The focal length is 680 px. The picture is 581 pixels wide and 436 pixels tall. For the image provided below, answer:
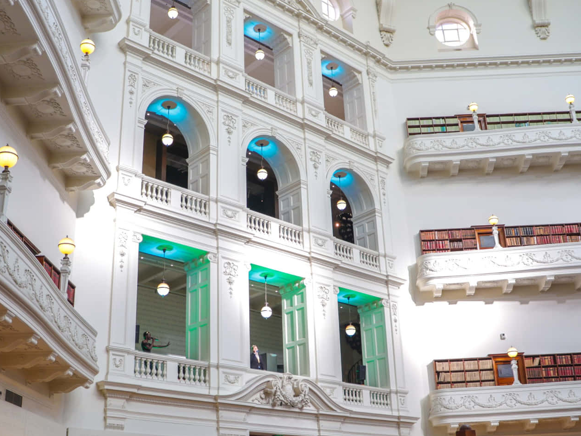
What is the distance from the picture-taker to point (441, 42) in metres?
24.3

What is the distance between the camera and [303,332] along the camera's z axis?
17.0 metres

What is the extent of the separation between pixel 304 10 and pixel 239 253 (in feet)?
27.9

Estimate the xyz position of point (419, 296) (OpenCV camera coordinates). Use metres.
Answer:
(3.81, 2.34, 20.32)

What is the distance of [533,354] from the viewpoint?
65.8ft

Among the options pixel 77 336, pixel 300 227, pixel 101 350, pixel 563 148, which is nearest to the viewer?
pixel 77 336

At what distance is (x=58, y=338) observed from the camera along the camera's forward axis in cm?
960

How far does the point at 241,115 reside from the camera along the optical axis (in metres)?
17.7

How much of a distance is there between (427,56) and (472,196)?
5.19 meters

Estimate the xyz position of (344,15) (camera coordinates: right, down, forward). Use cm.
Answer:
(178, -671, 2299)

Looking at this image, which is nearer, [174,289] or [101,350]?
[101,350]

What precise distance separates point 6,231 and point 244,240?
865 cm

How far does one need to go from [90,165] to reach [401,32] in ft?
48.3

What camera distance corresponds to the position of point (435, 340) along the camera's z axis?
19913mm

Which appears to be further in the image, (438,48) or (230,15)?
(438,48)

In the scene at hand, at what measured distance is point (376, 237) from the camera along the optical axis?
2019 centimetres

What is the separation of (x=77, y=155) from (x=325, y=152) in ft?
29.2

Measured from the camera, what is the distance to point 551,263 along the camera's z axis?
65.9ft

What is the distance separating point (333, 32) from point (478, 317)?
9.68 m

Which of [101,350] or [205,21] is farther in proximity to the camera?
[205,21]

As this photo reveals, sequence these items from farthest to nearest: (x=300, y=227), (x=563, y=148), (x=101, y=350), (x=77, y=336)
(x=563, y=148) > (x=300, y=227) > (x=101, y=350) > (x=77, y=336)

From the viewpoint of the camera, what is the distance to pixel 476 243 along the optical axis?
2060cm

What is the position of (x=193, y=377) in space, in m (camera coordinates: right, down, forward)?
(-2.04, 3.35, 14.14)
